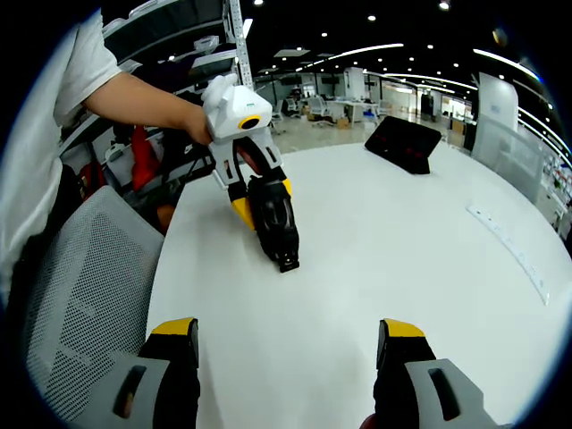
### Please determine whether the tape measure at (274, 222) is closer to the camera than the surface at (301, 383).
no

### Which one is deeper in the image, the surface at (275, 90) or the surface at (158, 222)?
the surface at (275, 90)

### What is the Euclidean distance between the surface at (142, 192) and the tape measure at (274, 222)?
~113.8 centimeters

